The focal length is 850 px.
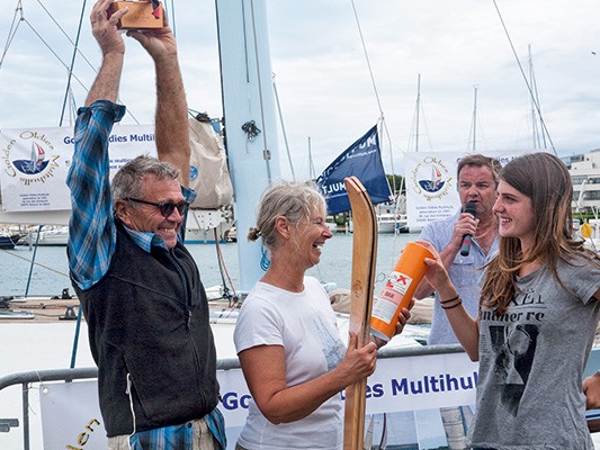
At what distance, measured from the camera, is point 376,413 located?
157 inches

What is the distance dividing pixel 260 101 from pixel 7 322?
2.85m

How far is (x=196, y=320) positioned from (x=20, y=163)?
195 inches

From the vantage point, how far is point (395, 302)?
2.83 m

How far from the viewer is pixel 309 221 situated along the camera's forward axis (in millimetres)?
2878

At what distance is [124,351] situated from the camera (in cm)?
259

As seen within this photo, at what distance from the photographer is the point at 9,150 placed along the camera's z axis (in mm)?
7178

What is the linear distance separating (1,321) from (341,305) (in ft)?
9.46

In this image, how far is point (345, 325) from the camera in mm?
5857

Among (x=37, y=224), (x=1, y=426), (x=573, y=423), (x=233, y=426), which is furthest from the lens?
(x=37, y=224)

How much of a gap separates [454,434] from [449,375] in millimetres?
308

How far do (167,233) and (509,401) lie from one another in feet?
3.98

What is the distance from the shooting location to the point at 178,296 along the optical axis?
266 cm

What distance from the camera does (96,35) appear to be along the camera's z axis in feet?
9.20

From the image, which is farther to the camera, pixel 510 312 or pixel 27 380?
pixel 27 380

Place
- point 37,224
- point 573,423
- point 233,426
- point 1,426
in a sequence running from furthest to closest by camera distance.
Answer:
point 37,224, point 233,426, point 1,426, point 573,423

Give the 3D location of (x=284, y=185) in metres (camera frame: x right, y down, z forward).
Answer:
(-0.06, -0.14, 3.01)

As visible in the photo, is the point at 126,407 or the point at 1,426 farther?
the point at 1,426

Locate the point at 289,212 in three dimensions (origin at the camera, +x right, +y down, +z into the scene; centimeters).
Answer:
(-3, -4, 288)

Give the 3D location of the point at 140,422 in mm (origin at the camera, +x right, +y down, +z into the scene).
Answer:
(-491, 607, 2588)

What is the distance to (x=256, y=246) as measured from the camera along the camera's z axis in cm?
641

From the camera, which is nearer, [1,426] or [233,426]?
[1,426]

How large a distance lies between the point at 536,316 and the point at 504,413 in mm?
320
